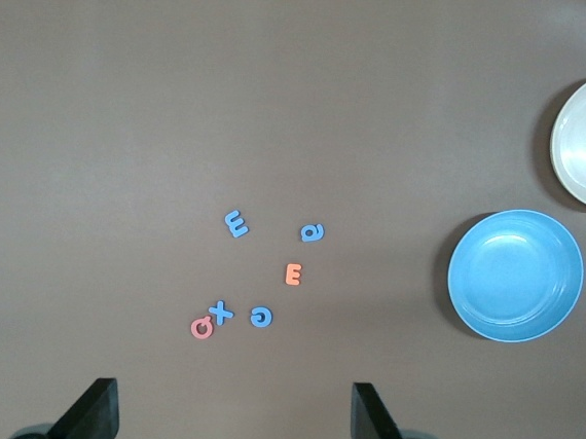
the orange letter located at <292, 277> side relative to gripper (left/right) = right
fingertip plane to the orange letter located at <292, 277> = 440 mm
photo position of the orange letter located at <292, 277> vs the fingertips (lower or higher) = higher
